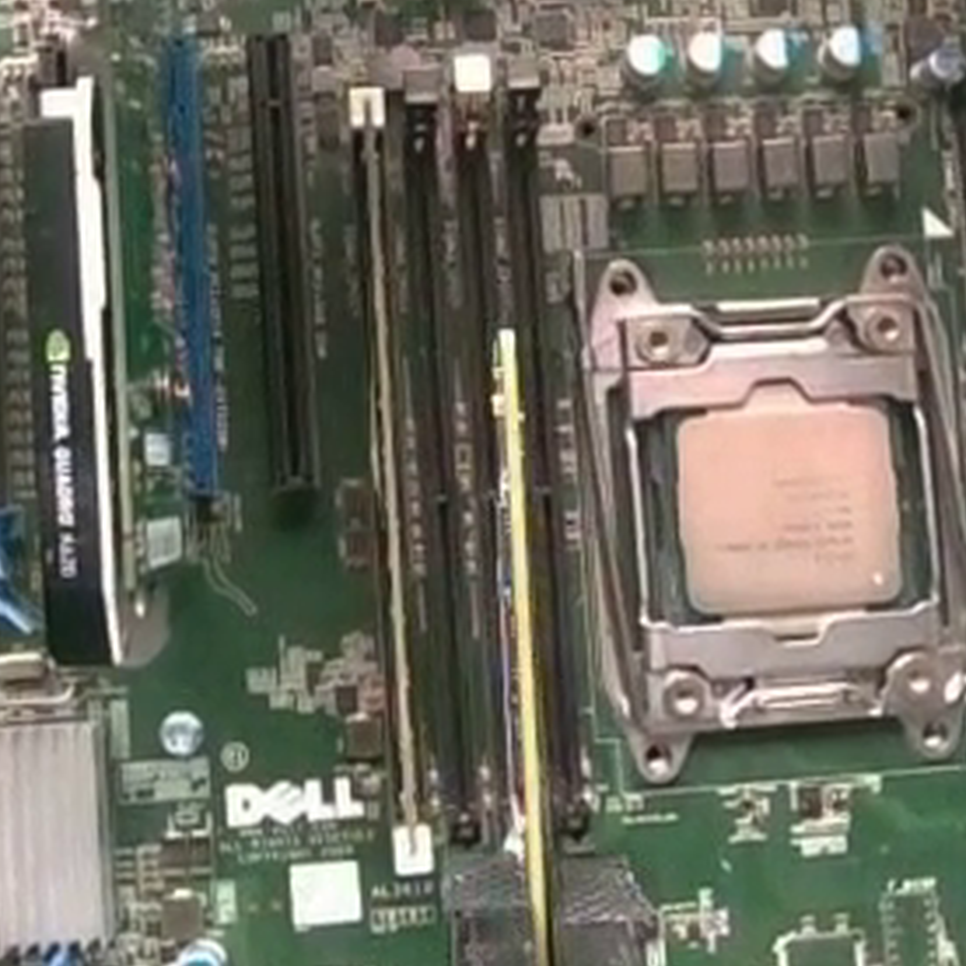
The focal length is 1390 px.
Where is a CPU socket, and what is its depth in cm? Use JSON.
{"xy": [785, 579], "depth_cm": 27.1}
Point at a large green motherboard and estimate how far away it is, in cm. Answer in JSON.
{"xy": [320, 264], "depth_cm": 27.8}
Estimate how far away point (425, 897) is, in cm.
27.0
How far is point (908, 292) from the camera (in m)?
0.282
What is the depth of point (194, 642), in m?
0.272
